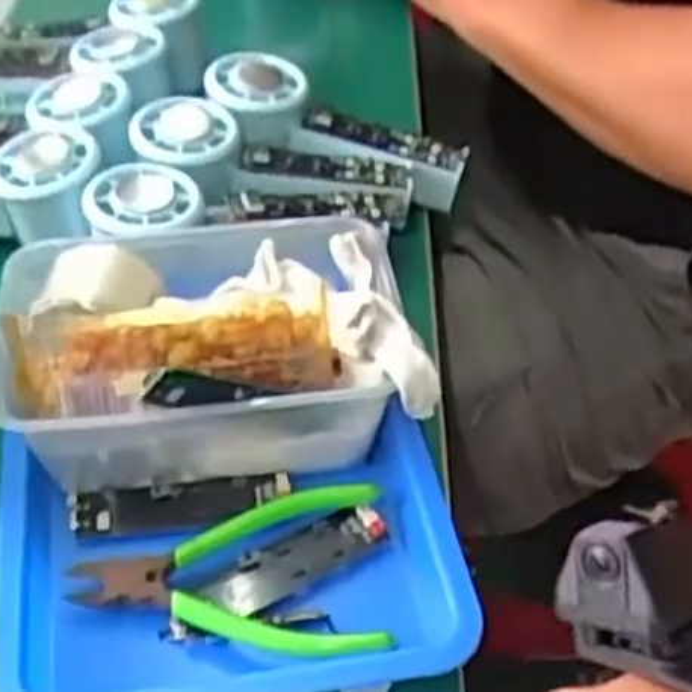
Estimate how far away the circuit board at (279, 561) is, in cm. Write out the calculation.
Edge pixels: (211, 601), (380, 512)
Physical span across the line of sight ≈ 7.5 cm
Span in the image = √((380 − 211)² + (601 − 512)²) = 191 px
Focal length ≈ 1030 px
Distance = focal length × physical span / span in the image = 1030 × 7.5 / 191 = 40.4 cm
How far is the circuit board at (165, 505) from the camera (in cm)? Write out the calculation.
Edge pixels: (68, 517), (289, 492)
Physical span across the line of sight ≈ 9.3 cm
Span in the image = √((289 − 68)² + (517 − 492)²) = 222 px
Distance = focal length × physical span / span in the image = 1030 × 9.3 / 222 = 43.1 cm
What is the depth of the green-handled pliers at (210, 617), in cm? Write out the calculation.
Edge pixels: (69, 569), (394, 643)
Physical span across the line of sight ≈ 12.7 cm
Span in the image = √((394 − 69)² + (643 − 569)²) = 333 px
Distance = focal length × physical span / span in the image = 1030 × 12.7 / 333 = 39.3 cm
